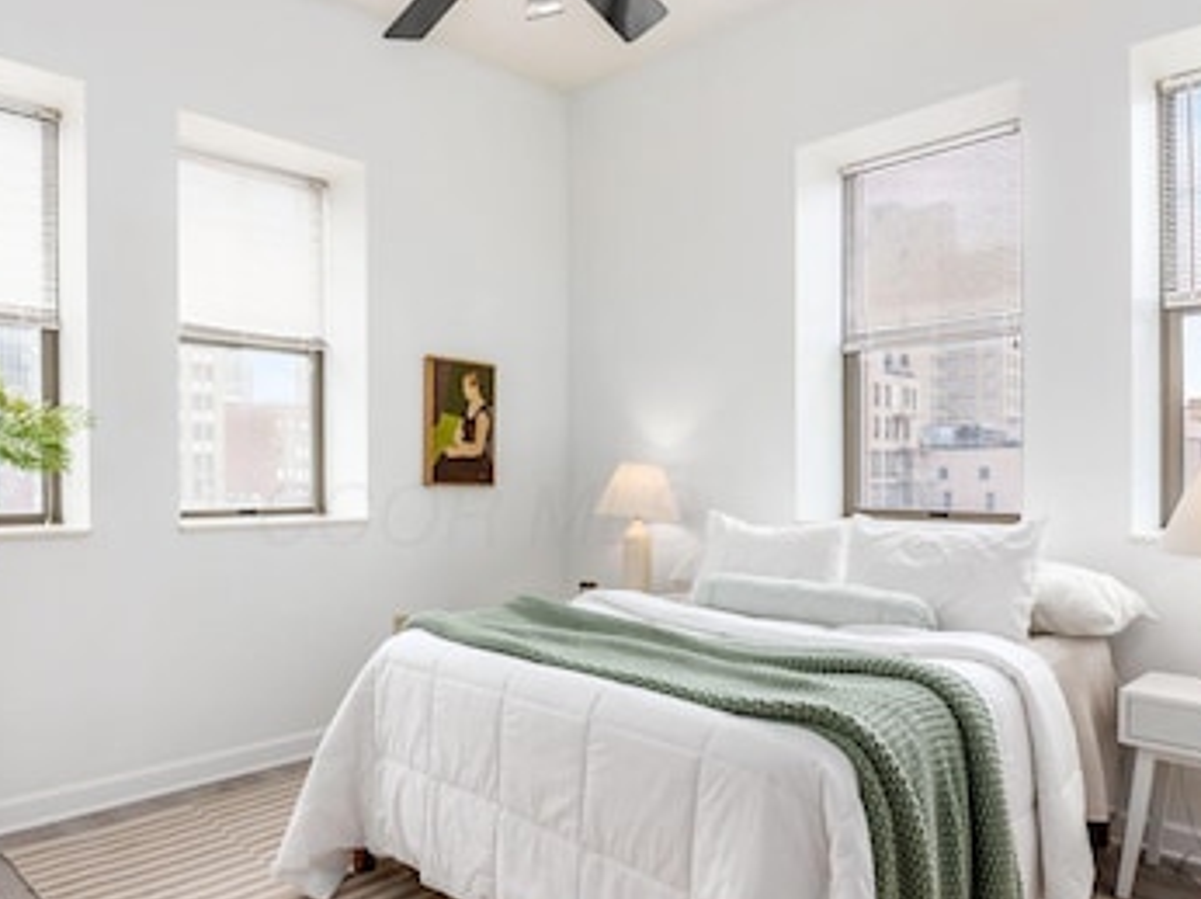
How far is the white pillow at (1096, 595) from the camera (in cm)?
262.9
